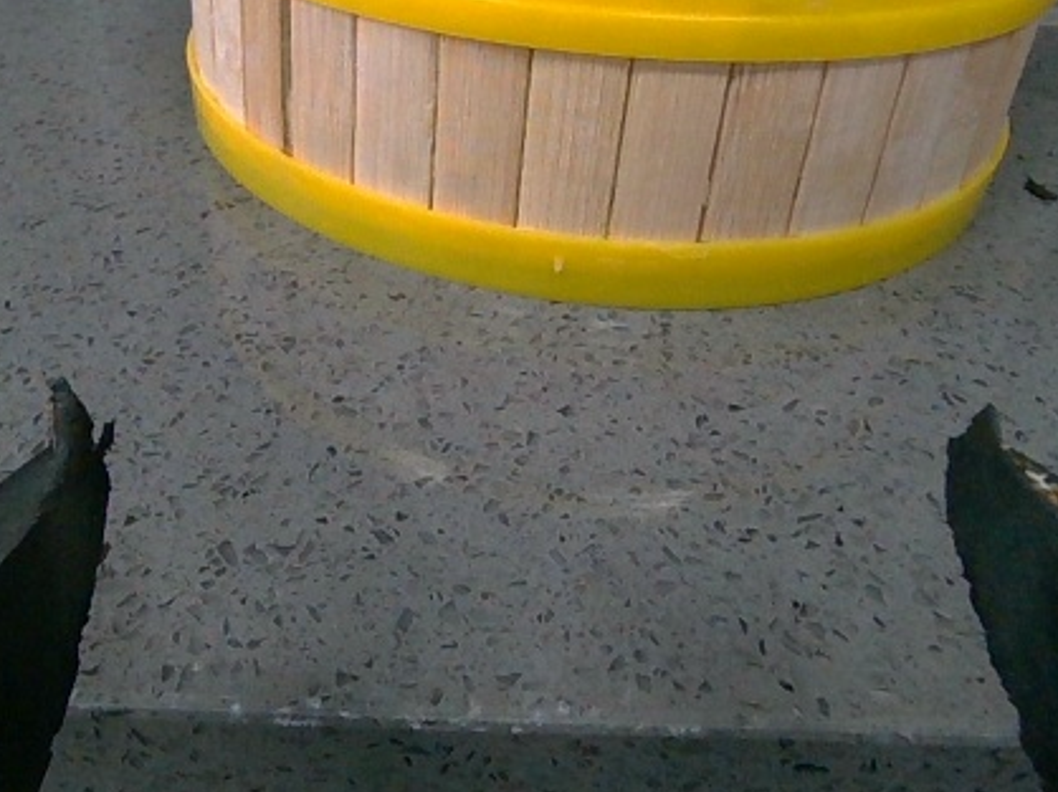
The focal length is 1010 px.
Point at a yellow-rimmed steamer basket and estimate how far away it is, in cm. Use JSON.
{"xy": [593, 132], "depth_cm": 18.3}
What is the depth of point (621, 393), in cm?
17.9
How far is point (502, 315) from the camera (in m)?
0.198
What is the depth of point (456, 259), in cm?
20.3
